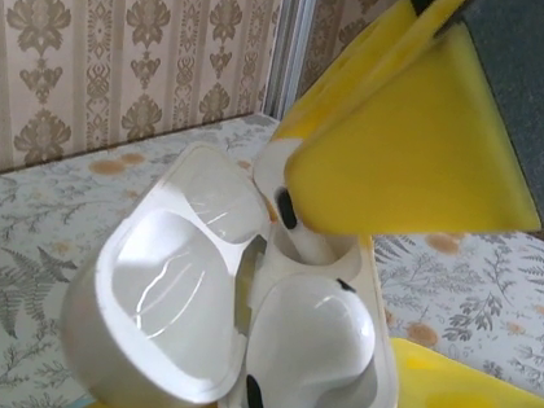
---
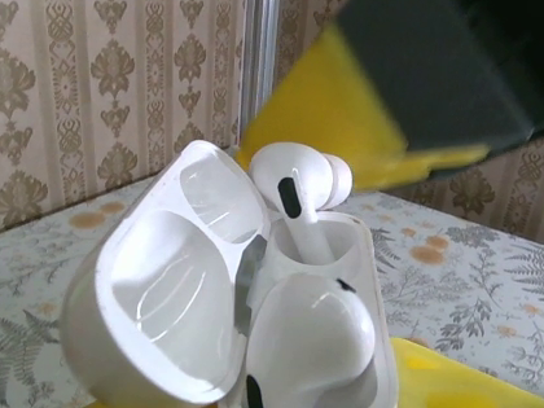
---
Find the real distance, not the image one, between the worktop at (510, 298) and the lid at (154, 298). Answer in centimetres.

55.5 centimeters.

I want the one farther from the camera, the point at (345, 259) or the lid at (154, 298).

The point at (345, 259).

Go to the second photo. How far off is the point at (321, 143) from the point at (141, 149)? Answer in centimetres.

65.5 centimeters.

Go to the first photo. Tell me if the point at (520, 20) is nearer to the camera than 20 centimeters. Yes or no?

Yes.

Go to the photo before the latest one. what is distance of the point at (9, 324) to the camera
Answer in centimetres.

38.3 centimeters.

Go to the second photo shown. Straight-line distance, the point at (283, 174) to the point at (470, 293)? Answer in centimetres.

50.3 centimeters.

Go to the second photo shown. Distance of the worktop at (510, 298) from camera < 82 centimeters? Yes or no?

Yes.

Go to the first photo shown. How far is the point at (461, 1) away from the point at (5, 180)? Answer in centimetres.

56.3 centimeters.

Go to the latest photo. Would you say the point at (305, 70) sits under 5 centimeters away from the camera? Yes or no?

No.

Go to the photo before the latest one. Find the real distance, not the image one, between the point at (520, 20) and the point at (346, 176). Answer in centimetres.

3.6 centimeters.

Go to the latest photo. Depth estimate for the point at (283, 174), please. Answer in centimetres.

9.6 centimeters.

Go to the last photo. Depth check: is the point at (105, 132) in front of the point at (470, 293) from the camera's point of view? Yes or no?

No.

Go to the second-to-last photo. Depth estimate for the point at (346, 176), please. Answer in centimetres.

8.5 centimeters.

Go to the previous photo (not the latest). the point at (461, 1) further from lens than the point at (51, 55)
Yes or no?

No.

